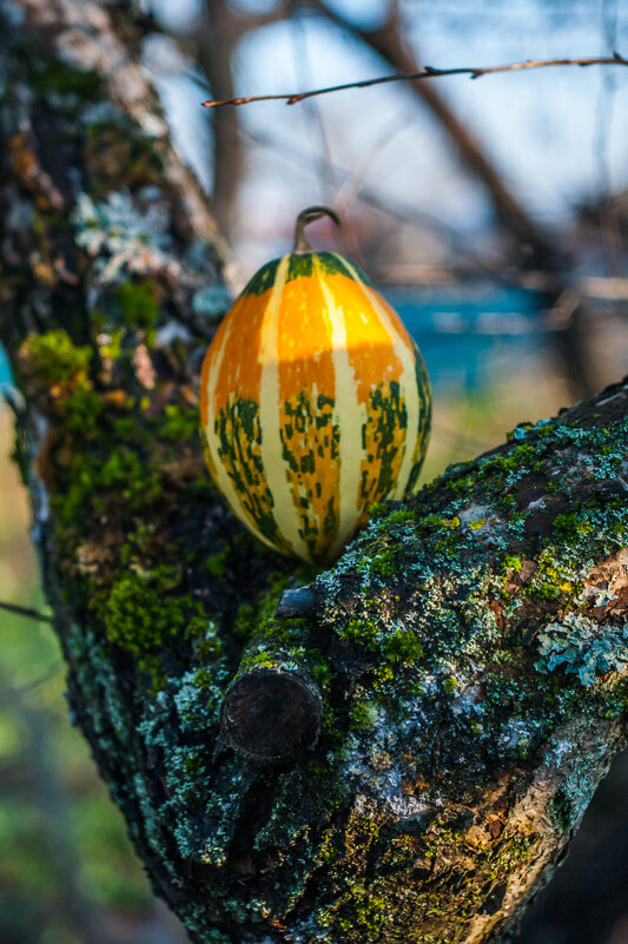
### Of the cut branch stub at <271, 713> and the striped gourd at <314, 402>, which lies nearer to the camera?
the cut branch stub

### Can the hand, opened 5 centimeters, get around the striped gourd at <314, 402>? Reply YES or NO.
NO

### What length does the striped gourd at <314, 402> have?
13 centimeters

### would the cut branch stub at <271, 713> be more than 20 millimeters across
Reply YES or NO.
YES

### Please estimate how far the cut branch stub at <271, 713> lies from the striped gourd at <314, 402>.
11 centimeters

